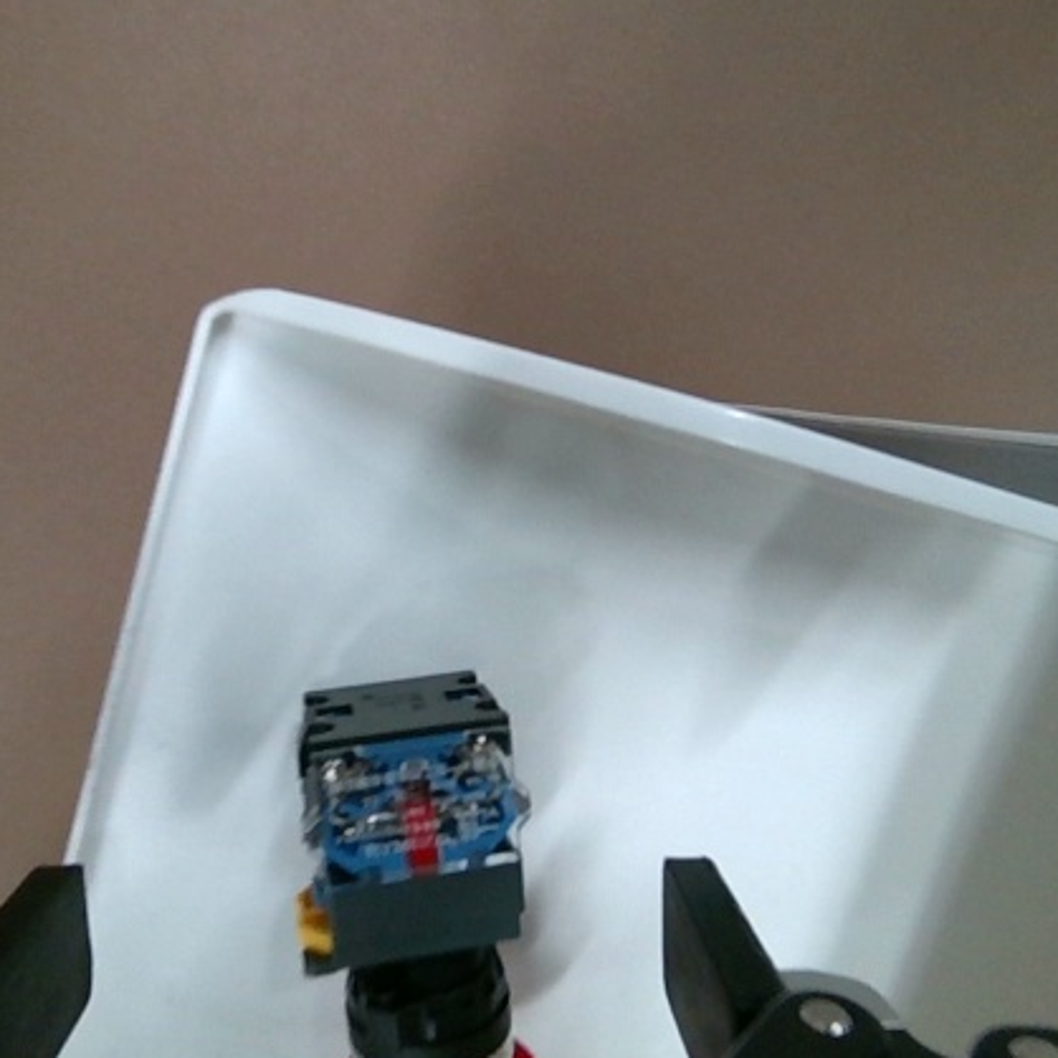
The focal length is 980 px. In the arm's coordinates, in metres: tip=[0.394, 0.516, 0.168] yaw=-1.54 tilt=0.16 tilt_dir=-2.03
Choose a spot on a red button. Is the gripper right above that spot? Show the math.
Red button: pixel (416, 884)
Going straight down, the gripper lands at: (376, 879)
Gap right in the picture ≈ 0.005 m
Gap up in the picture ≈ 0.006 m
Picture right, in the arm's axes = (cos(yaw), sin(yaw)) = (cos(-1.54), sin(-1.54)) = (0.031, -1.000)
Picture up, in the arm's axes = (-sin(yaw), cos(yaw)) = (1.000, 0.031)
Move = gap right × picture right + gap up × picture up = 0.005 × (0.031, -1.000) + 0.006 × (1.000, 0.031) = (0.006, -0.005) m
Goal = tip + move = (0.394, 0.516) + (0.006, -0.005) = (0.400, 0.511) m
Distance to move = √(0.006² + (-0.005)²) = 0.008 m
Lined up (within 0.02 m)? 0.008 < 0.02, so yes
